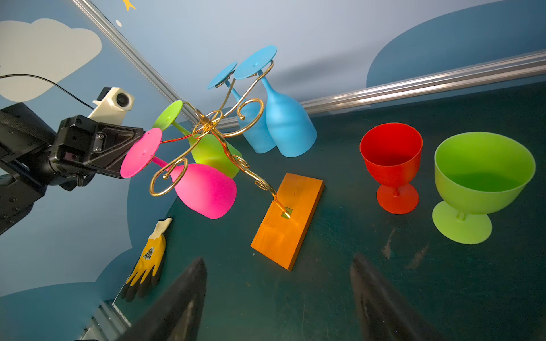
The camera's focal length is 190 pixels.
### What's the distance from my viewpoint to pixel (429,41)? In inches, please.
Looks like 16.4 inches.

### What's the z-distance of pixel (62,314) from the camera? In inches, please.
It's about 24.4 inches away.

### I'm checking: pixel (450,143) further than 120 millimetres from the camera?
Yes.

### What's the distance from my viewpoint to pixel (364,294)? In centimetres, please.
I'd estimate 8.2 centimetres.

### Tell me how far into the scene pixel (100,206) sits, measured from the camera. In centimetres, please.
It's roughly 69.7 centimetres from the lens.

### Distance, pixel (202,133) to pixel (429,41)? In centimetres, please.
That's roughly 50.7 centimetres.

